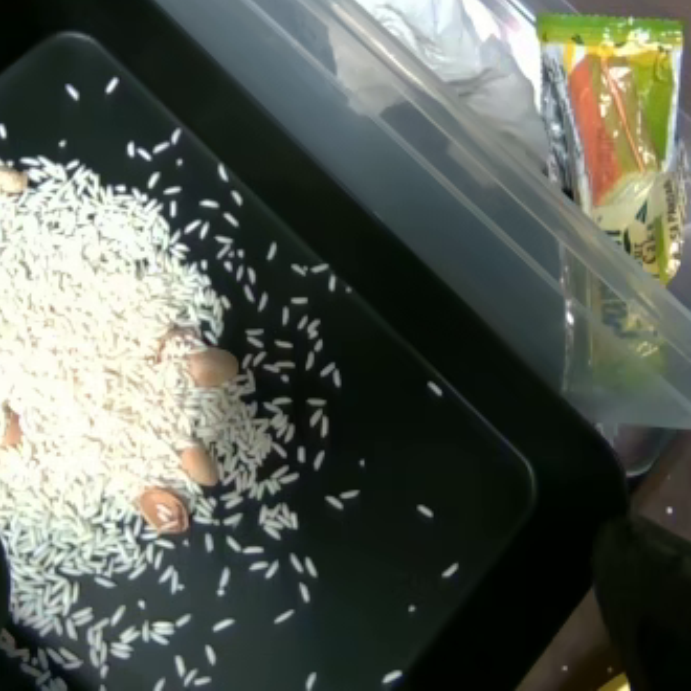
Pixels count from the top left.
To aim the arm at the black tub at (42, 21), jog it 8.9 cm left and 6.1 cm up.
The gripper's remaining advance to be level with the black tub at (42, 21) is 18.9 cm.
